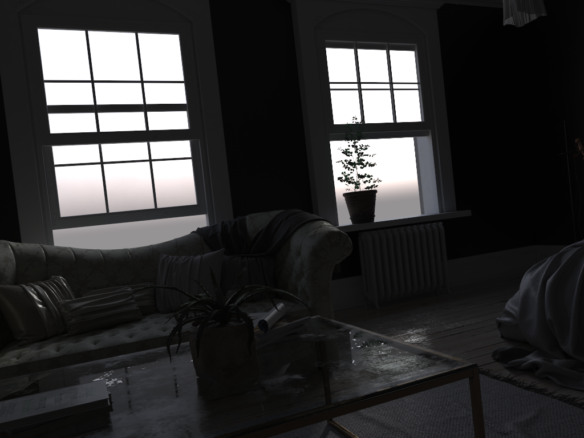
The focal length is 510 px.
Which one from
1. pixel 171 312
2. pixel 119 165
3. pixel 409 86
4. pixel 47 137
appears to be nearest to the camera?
pixel 171 312

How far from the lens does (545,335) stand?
10.3 ft

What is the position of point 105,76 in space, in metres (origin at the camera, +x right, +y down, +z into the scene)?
(-1.67, -1.37, 4.53)

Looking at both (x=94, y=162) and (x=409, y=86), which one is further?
(x=409, y=86)

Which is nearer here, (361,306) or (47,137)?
(47,137)

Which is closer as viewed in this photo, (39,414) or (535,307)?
(39,414)

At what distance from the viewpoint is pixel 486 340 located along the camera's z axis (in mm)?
3765

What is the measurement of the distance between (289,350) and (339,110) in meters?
3.98

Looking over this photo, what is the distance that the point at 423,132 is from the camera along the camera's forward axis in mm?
5977

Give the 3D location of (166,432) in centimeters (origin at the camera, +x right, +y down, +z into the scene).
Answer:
(-33, 53, 131)

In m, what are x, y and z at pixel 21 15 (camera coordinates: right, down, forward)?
(-2.27, -1.80, 4.25)

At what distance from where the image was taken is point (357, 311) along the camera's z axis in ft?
17.5

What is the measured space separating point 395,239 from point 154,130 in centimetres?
270

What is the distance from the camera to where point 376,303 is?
5.30 meters

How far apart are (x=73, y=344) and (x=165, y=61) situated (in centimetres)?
282

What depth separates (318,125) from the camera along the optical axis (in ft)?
17.5

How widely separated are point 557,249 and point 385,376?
5.78 metres

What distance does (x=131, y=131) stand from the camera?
4591 millimetres

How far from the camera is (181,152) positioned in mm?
4847

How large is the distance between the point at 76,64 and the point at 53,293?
2122 millimetres

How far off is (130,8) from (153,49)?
406mm

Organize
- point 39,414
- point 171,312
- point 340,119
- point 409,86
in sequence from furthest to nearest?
point 409,86 → point 340,119 → point 171,312 → point 39,414

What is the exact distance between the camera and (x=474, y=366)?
5.15 feet
